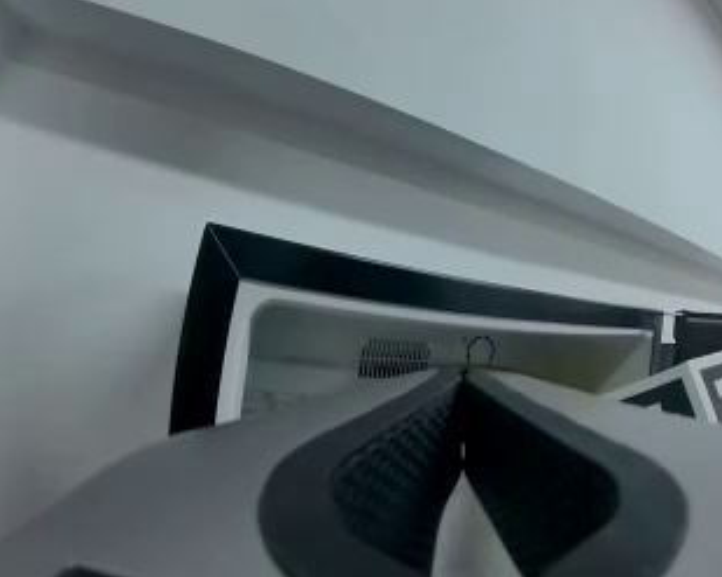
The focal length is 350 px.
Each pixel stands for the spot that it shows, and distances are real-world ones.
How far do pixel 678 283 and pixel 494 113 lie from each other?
4.124 ft

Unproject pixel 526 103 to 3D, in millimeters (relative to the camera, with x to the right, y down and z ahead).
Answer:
(314, -354, 565)

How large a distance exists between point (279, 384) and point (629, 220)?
36.83 inches

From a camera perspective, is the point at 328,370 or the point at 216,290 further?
the point at 328,370

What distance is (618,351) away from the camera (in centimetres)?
32.2

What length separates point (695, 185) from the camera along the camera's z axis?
2.733ft

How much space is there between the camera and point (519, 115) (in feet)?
1.83

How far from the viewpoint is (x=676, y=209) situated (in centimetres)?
78.3

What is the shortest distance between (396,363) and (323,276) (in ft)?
0.89

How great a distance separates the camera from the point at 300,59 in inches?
17.16

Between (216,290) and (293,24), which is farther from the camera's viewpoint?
(293,24)

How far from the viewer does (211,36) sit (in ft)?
1.30

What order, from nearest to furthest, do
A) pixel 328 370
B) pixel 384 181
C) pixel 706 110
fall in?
pixel 328 370
pixel 384 181
pixel 706 110

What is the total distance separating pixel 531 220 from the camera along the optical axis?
809 mm

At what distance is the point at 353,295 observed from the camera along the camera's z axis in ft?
0.62

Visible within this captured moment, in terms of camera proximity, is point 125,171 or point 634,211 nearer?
point 125,171

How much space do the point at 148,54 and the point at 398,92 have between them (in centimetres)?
41.3

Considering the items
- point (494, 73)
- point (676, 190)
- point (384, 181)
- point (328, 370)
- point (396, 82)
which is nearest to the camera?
point (328, 370)

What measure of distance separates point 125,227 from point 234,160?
0.686ft

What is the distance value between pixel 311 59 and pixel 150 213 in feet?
1.15

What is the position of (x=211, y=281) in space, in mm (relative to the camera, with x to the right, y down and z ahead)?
(-68, -2, 164)

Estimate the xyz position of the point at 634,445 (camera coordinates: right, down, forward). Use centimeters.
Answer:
(5.4, 3.6, 6.0)

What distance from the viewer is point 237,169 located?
23.13 inches
